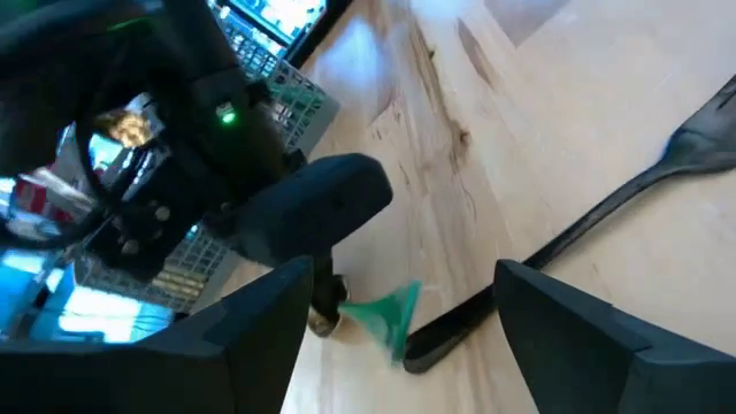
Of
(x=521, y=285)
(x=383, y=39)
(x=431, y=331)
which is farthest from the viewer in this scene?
(x=383, y=39)

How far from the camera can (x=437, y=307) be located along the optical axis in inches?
7.10

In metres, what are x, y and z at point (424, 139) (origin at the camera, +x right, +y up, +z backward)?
(0.036, 0.047, -0.248)

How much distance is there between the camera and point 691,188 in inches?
4.63

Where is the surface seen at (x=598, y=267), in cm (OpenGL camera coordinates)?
(8.0, -2.0, -13.0)

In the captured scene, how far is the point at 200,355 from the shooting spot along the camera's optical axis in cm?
5.3

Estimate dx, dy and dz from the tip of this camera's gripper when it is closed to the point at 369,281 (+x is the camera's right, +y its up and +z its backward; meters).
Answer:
(-0.011, -0.025, -0.123)

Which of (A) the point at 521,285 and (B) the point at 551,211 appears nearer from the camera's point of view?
(A) the point at 521,285

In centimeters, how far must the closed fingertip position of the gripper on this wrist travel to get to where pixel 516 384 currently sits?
6.8

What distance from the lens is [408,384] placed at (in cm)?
17.5

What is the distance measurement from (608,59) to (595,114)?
0.093 ft

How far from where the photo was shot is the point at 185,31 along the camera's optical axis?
18.1 cm

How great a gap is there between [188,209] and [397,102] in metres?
0.184

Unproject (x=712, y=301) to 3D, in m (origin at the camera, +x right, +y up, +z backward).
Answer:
(0.095, -0.025, -0.103)

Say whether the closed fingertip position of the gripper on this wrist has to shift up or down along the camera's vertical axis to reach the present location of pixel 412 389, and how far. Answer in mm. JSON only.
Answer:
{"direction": "down", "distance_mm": 64}

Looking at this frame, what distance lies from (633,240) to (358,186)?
0.102 meters

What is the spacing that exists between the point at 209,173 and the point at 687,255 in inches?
7.77

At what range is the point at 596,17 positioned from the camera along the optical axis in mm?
176

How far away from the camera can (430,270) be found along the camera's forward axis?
19.4cm

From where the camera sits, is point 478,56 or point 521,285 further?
point 478,56

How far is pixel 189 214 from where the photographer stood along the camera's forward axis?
186mm

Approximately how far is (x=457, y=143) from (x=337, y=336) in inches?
5.52

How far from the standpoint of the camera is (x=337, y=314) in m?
0.243

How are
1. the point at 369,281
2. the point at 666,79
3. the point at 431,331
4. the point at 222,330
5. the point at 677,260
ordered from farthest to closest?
the point at 369,281 > the point at 431,331 > the point at 666,79 > the point at 677,260 > the point at 222,330

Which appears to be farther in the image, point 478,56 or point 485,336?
point 478,56

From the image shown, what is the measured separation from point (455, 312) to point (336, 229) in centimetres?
6.7

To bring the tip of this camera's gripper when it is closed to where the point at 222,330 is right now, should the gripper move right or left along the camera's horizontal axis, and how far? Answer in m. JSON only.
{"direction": "left", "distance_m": 0.036}
